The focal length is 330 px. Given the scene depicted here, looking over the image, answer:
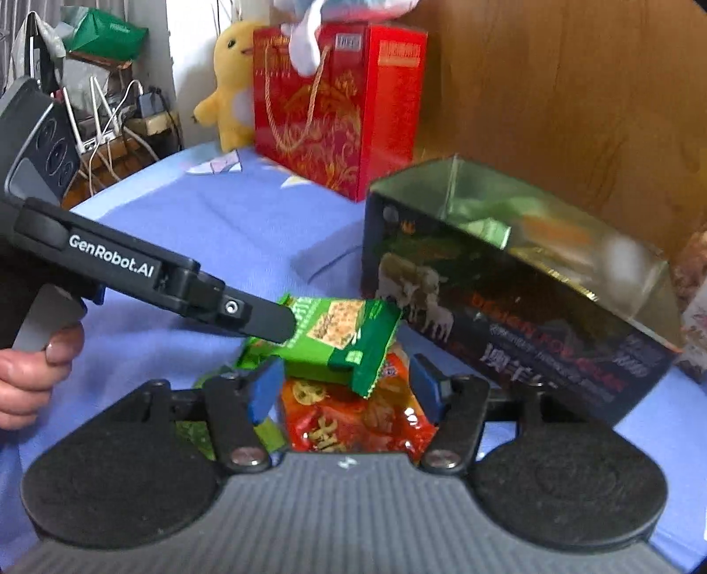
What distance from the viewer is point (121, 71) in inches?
21.49

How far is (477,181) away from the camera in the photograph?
244 millimetres

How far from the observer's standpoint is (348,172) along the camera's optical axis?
356 mm

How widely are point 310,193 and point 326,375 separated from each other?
249mm

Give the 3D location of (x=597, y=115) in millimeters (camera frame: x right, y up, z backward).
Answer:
(260, 171, -229)

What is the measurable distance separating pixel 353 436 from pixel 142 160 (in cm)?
72.7

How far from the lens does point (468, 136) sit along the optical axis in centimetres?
35.9

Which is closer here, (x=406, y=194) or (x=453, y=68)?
(x=406, y=194)

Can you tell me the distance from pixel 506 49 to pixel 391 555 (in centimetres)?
41.0

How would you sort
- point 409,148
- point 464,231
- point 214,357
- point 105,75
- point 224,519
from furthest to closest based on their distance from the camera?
point 105,75 → point 409,148 → point 214,357 → point 464,231 → point 224,519

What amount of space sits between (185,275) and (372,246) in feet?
0.445

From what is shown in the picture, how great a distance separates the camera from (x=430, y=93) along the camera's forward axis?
1.193ft

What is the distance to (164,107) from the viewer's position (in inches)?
22.00

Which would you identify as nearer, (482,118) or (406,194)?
(406,194)

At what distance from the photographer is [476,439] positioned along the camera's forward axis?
0.062 meters

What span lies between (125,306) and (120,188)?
0.977 feet

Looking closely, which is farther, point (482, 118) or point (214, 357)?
point (482, 118)

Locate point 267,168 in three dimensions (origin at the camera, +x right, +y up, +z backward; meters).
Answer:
(-0.102, 0.152, -0.412)

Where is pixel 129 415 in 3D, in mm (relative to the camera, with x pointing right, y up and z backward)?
(-54, -33, -66)

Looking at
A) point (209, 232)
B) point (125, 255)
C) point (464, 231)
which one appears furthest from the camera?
point (209, 232)

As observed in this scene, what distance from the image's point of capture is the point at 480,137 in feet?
1.142

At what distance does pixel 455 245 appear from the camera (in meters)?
0.172

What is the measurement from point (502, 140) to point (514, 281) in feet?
0.858
